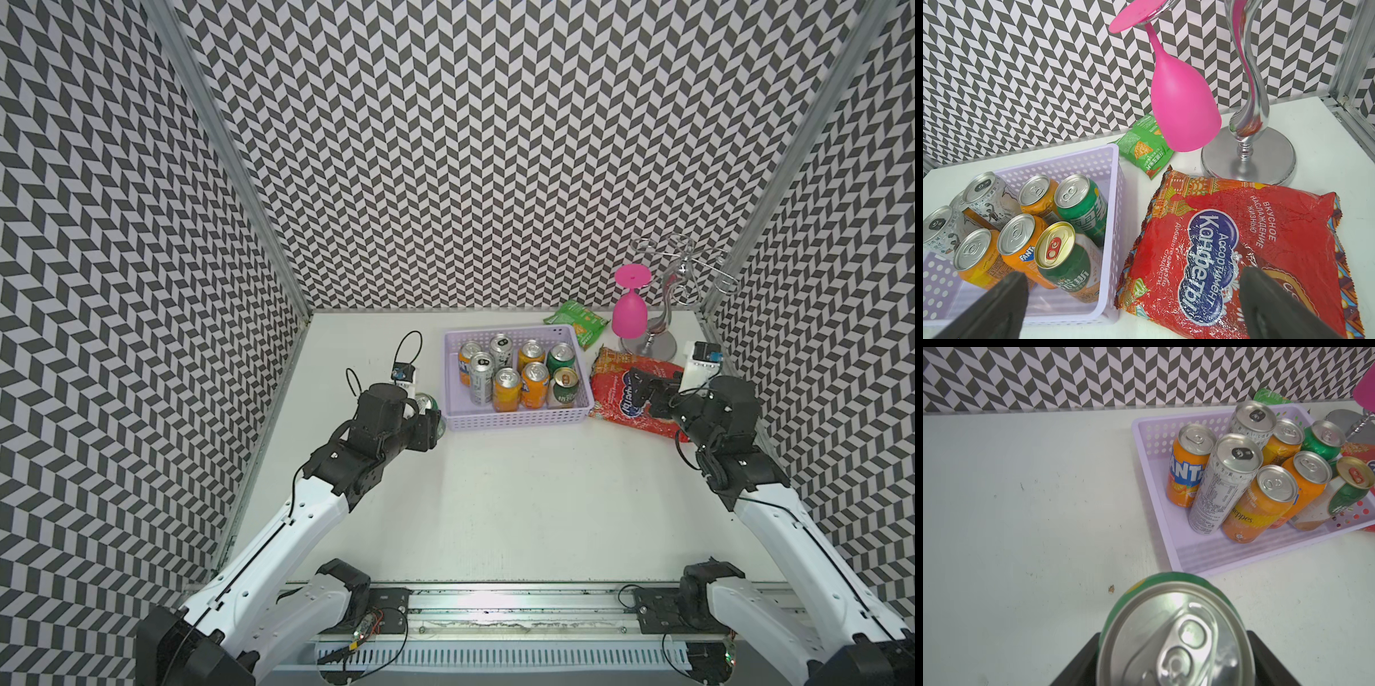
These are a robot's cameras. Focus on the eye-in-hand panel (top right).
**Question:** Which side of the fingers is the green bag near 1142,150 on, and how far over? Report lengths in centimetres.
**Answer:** right: 4.3 centimetres

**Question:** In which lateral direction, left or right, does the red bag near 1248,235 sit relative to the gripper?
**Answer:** right

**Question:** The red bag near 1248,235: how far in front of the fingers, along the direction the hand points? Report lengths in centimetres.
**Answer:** ~13.7 centimetres

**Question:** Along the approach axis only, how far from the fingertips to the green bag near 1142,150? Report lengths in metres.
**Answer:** ~0.340 metres

